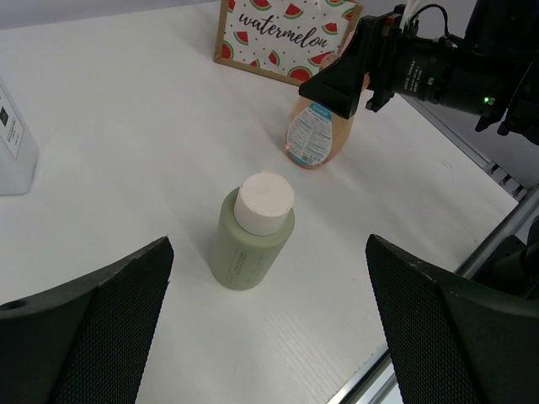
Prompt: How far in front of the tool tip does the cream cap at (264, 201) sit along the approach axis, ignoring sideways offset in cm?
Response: About 8.1 centimetres, forward only.

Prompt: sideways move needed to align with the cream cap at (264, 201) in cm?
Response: About 0.4 centimetres to the left.

